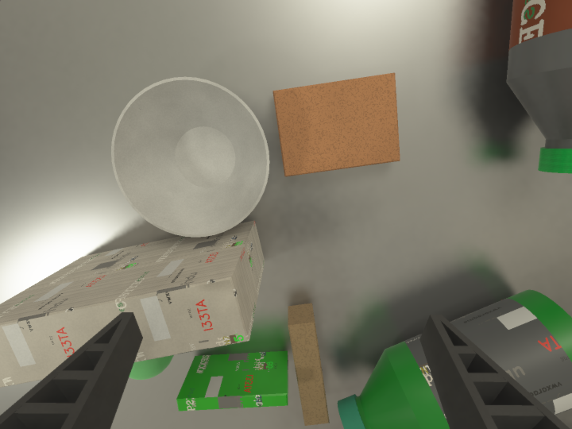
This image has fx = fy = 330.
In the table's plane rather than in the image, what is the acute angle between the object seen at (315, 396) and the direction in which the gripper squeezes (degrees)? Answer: 81
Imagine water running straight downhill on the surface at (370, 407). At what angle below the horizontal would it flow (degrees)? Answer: 65
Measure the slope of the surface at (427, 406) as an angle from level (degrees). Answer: 35
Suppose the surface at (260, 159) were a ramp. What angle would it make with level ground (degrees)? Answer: 57
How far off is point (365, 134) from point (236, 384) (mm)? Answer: 186
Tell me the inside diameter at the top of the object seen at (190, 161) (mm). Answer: 86
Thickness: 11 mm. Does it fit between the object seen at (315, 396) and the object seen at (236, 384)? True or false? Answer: false
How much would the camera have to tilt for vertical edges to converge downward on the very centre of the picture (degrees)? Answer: 13
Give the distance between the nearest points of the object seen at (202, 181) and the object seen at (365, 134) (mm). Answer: 18
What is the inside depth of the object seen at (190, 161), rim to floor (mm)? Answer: 34
